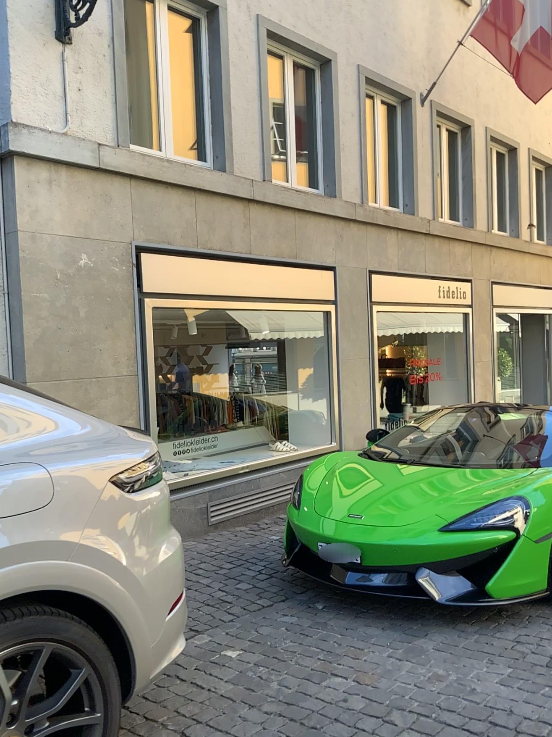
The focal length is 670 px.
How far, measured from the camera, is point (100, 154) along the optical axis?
4750 millimetres

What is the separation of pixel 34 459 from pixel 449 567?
2595 millimetres

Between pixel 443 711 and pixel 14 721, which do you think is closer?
pixel 14 721

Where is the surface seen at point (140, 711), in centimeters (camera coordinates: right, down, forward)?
(-55, 140, 275)

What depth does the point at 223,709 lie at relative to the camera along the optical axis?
9.06 ft

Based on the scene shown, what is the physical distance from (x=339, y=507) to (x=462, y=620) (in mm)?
943

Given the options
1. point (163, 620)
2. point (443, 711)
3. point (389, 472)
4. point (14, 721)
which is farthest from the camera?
point (389, 472)

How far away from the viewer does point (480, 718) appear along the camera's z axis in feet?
8.55

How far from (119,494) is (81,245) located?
2.94 meters

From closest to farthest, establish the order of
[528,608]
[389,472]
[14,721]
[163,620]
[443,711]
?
[14,721] < [163,620] < [443,711] < [528,608] < [389,472]

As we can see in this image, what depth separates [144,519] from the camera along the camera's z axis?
2364 mm

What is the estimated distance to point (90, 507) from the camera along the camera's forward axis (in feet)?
7.12

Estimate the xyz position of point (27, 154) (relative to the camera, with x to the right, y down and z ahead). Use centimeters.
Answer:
(-165, -142, 449)

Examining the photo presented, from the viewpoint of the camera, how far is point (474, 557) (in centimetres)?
374

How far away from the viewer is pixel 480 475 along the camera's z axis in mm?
4243

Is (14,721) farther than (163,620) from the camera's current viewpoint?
No

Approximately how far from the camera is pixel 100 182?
15.9ft

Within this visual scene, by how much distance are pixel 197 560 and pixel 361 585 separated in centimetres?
127

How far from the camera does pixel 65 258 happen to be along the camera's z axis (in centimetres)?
472

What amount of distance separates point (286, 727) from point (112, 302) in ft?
10.7

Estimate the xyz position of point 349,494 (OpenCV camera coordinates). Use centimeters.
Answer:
(46, 80, 426)

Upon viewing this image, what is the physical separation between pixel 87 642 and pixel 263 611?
6.59 feet
